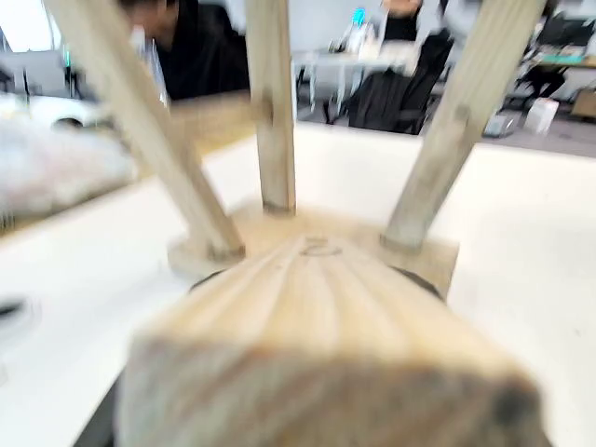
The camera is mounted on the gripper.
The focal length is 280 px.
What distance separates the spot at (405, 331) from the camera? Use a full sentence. Judging by eye, the spot at (405, 331) is 2.3 inches from the camera.
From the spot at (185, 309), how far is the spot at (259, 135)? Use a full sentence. The direct distance between the spot at (185, 309) and the spot at (259, 135) works out to 9.4 inches.
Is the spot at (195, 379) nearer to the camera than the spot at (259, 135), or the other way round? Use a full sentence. Of the spot at (259, 135) and the spot at (195, 379), nearest the camera position is the spot at (195, 379).
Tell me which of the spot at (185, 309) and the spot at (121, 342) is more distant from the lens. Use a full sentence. Of the spot at (185, 309) and the spot at (121, 342), the more distant from the viewpoint is the spot at (121, 342).
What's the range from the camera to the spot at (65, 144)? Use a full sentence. Along the camera's viewing axis, the spot at (65, 144) is 15.4 inches out.
